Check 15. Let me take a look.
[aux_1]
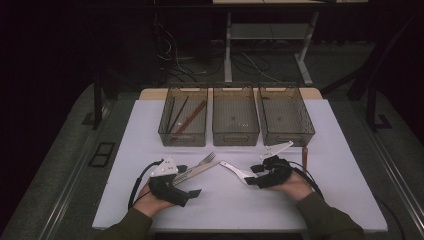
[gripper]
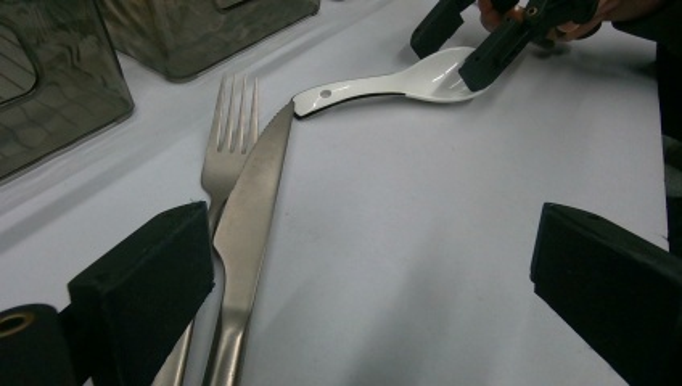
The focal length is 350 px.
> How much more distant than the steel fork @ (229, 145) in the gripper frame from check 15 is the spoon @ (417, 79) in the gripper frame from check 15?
~0.048 meters
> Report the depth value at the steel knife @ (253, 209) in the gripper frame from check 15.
~0.152 meters
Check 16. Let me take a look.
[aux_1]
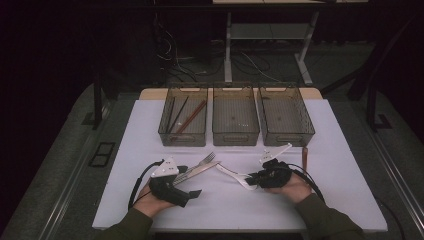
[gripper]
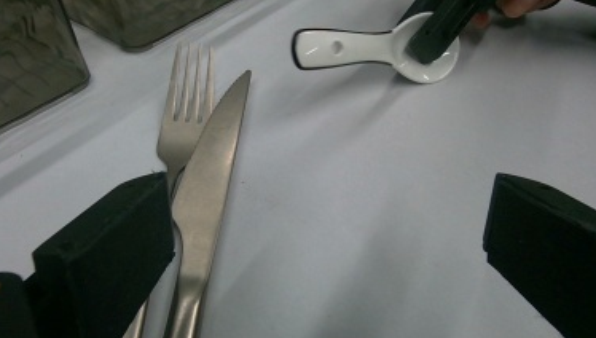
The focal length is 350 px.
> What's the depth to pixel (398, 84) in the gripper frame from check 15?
~0.216 meters
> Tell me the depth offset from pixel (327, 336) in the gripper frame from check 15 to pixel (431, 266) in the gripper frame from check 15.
~0.025 meters
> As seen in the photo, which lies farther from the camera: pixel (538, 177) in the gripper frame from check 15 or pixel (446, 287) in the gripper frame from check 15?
pixel (538, 177) in the gripper frame from check 15
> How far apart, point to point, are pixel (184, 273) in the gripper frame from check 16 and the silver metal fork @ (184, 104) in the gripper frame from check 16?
~0.089 meters
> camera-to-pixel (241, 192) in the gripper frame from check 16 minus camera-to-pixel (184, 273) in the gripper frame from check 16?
~0.030 meters
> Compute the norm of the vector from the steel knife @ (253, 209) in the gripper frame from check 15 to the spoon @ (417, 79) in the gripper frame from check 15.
~0.140 meters
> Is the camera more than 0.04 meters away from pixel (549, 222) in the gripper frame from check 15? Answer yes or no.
yes
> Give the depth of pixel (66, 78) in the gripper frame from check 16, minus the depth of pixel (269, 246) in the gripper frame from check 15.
0.022 meters
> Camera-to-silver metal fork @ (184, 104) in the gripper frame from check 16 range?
~0.176 meters
